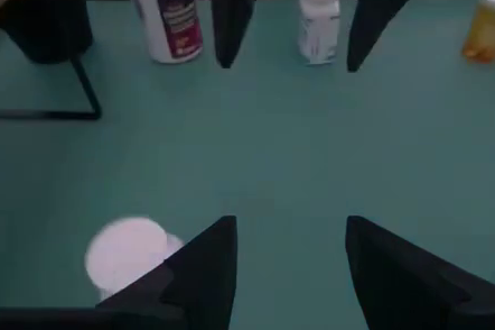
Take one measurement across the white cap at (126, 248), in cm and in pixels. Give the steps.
Physical size ≈ 3.9 cm
Endpoints: (88, 274), (160, 226)
Size in the image = √((160 - 88)² + (274 - 226)²) = 87 px
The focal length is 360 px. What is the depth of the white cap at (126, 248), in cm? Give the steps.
Depth = focal length × physical size / size in the image = 360 × 3.9 / 87 = 16.1 cm
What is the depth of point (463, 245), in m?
0.26
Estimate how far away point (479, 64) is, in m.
0.39
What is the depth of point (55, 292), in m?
0.25
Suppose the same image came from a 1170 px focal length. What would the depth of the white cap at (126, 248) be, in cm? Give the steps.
Depth = focal length × physical size / size in the image = 1170 × 3.9 / 87 = 52.4 cm
